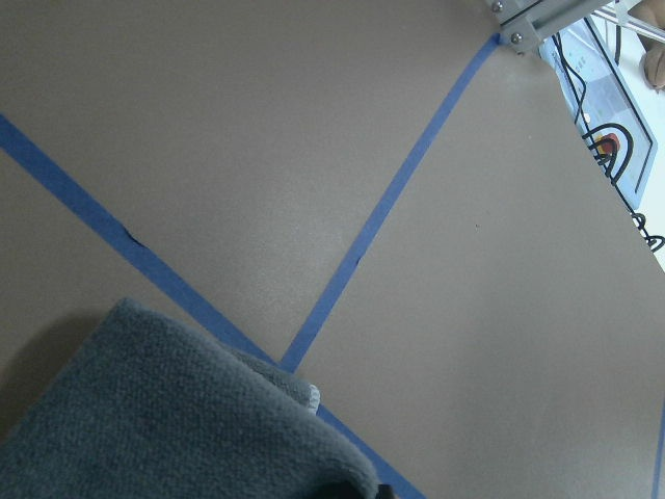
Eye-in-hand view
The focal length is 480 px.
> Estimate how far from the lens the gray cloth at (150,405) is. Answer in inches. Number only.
7.0
